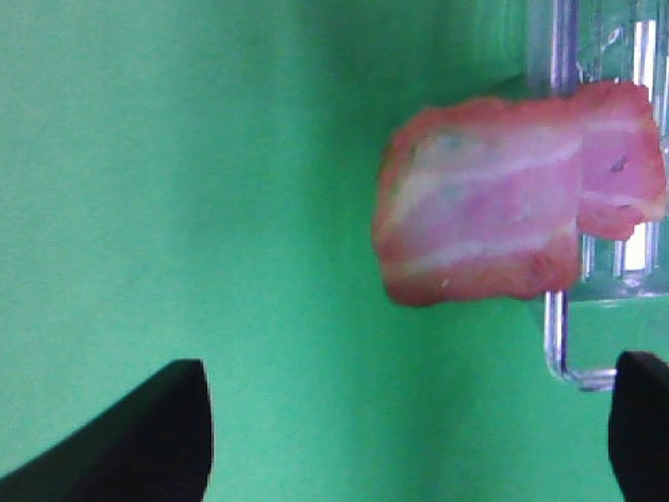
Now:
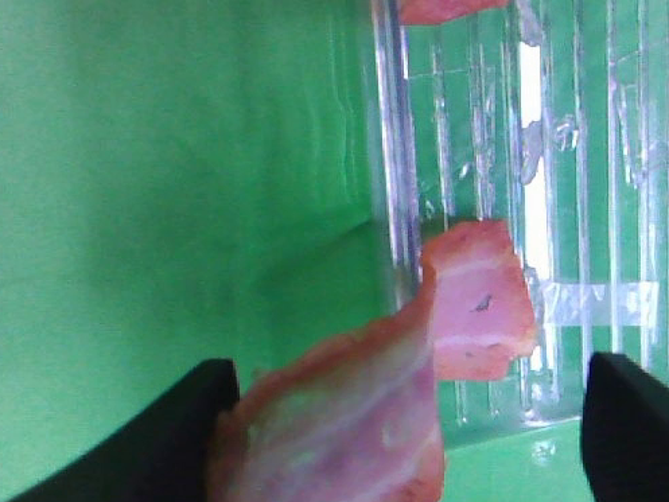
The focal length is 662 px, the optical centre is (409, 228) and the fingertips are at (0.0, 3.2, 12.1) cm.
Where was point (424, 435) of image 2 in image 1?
[560, 223]
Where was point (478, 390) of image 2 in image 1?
[605, 248]
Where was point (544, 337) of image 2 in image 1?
out of view
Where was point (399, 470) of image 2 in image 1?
[531, 238]
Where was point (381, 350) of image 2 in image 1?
[529, 127]
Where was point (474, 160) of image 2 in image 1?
[624, 26]
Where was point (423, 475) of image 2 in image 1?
[554, 257]
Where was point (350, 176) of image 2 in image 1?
[507, 32]
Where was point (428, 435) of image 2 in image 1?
[564, 224]
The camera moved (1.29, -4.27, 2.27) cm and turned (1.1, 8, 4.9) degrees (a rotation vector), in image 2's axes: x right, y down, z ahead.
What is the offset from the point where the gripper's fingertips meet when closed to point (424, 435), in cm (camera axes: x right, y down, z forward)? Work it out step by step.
Match in image 1: (560, 223)
Lens distortion: small
Corrected for the turn = (560, 223) rotated by (-1.1, -8, -4.9) degrees = (465, 227)
Shift in y = 227 - 435 = -208 px
Pixels from centre = 227 - 228 = -1 px
Depth = (focal length × move down - pixels from centre × move ahead) / shift = (662 × (-4.27) - (-1) × 2.27) / (-208) = (-2826.74 - (-2.27)) / (-208) = -2824.47 / (-208) = 13.6 cm
Right of the camera = (x - centre x) × depth / focal length = (424 - 409) × 13.6 / 662 = 0.3 cm
Down from the camera = (y - centre y) × depth / focal length = (435 - 228) × 13.6 / 662 = 4.3 cm
From the fingertips = (right, down, depth) - fingertips = (0.3, 4.3, 13.6) - (0.0, 3.2, 12.1) = (0.3, 1.1, 1.5) cm
Would closing now pinch that exact spot? maybe
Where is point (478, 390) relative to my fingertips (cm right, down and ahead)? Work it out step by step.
Match in image 1: (605, 248)
Lens distortion: small
Corrected for the turn = (605, 248) rotated by (-1.1, -8, -4.9) degrees = (510, 247)
Shift in y = 247 - 390 = -143 px
Pixels from centre = 247 - 228 = 19 px
Depth = (focal length × move down - pixels from centre × move ahead) / shift = (662 × (-4.27) - 19 × 2.27) / (-143) = (-2826.74 - 43.13) / (-143) = -2869.87 / (-143) = 20.1 cm
Right of the camera = (x - centre x) × depth / focal length = (478 - 409) × 20.1 / 662 = 2.1 cm
Down from the camera = (y - centre y) × depth / focal length = (390 - 228) × 20.1 / 662 = 4.9 cm
From the fingertips = (right, down, depth) - fingertips = (2.1, 4.9, 20.1) - (0.0, 3.2, 12.1) = (2.1, 1.7, 8.0) cm
Would closing now pinch that exact spot? no
